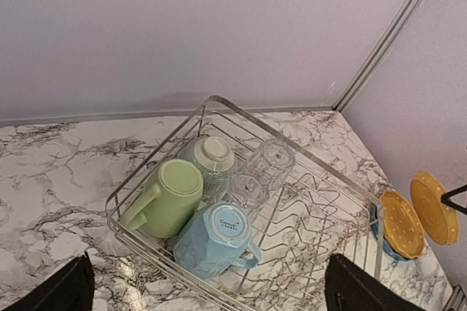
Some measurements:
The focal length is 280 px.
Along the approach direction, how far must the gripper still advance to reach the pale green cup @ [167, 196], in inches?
Approximately 7.8 inches.
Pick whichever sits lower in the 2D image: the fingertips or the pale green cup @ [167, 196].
The fingertips.
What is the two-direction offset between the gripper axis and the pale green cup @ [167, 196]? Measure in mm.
47 millimeters to the left and 120 millimeters down.
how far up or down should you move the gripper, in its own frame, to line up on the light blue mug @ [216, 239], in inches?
5.6 inches down.
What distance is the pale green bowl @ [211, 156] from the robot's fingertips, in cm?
Approximately 35.8 centimeters.
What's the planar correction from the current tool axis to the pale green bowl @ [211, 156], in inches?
0.2 inches to the right and 5.5 inches down.
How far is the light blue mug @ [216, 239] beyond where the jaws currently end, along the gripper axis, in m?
Approximately 0.152 meters.
